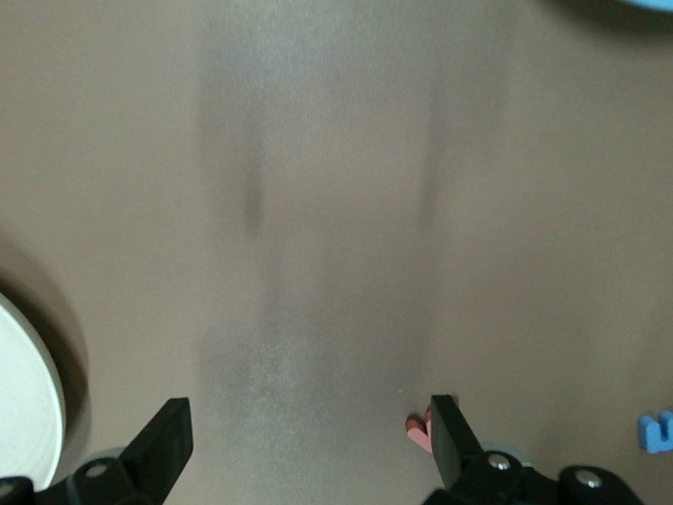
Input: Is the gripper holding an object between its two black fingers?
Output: No, it is not.
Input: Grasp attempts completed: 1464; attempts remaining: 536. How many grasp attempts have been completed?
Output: 1464 grasp attempts
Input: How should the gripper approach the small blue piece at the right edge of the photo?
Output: Move right, then grasp it gently.
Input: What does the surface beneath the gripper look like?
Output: It is a plain, smooth surface with soft, blurry reflections and shadows.
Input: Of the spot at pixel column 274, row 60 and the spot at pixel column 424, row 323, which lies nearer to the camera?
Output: The spot at pixel column 274, row 60.
